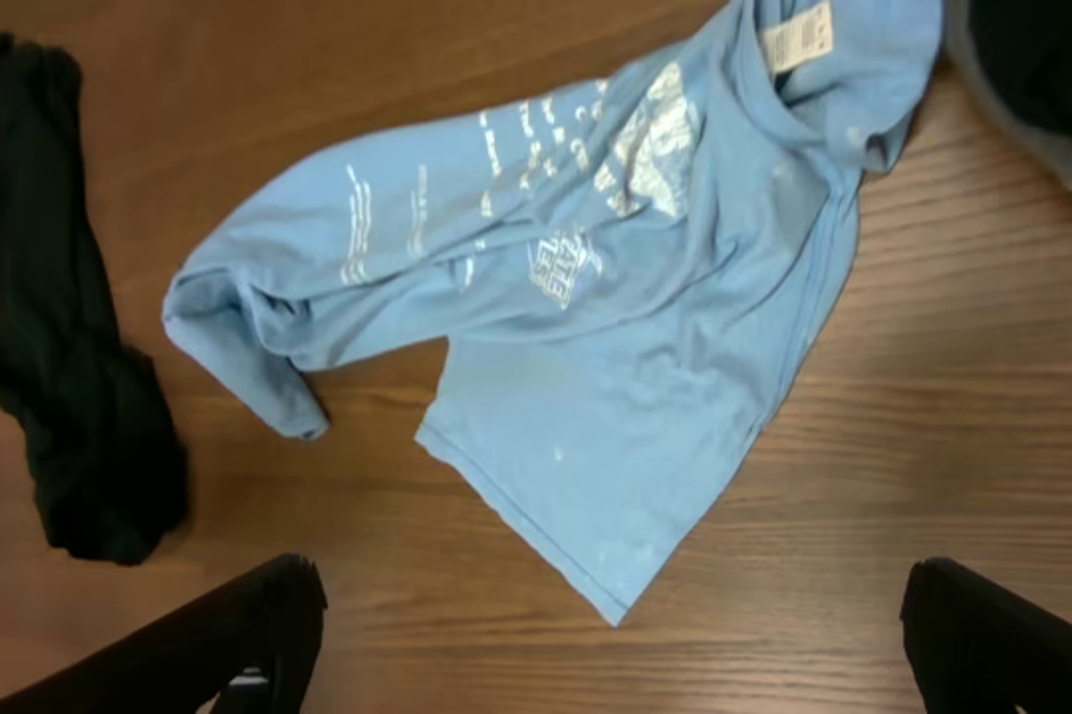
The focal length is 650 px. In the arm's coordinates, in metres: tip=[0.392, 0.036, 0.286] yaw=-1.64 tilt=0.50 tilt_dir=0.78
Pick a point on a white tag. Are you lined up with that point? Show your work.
White tag: at (801, 38)
Going straight down, the gripper lands at: (810, 366)
Gap right in the image: about -0.006 m
Gap up in the image: about 0.166 m
Image right, in the arm's axes = (cos(yaw), sin(yaw)) = (cos(-1.64), sin(-1.64)) = (-0.069, -0.998)
Image up, in the arm's axes = (-sin(yaw), cos(yaw)) = (0.998, -0.069)
Move = gap right * image right + gap up * image up = -0.006 * (-0.069, -0.998) + 0.166 * (0.998, -0.069) = (0.166, -0.005) m
New position = tip + move = (0.392, 0.036) + (0.166, -0.005) = (0.558, 0.031) m
Distance to move = sqrt(0.166^2 + (-0.005)^2) = 0.166 m
Lined up (within 0.02 m)? 0.166 >= 0.02, so no
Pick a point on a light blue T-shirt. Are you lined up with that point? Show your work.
Light blue T-shirt: at (598, 229)
Going straight down, the gripper lands at: (810, 366)
Gap right in the image: about -0.133 m
Gap up in the image: about 0.080 m
Image right, in the arm's axes = (cos(yaw), sin(yaw)) = (cos(-1.64), sin(-1.64)) = (-0.069, -0.998)
Image up, in the arm's axes = (-sin(yaw), cos(yaw)) = (0.998, -0.069)
Move = gap right * image right + gap up * image up = -0.133 * (-0.069, -0.998) + 0.080 * (0.998, -0.069) = (0.089, 0.127) m
New position = tip + move = (0.392, 0.036) + (0.089, 0.127) = (0.481, 0.163) m
Distance to move = sqrt(0.089^2 + 0.127^2) = 0.155 m
Lined up (within 0.02 m)? 0.155 >= 0.02, so no
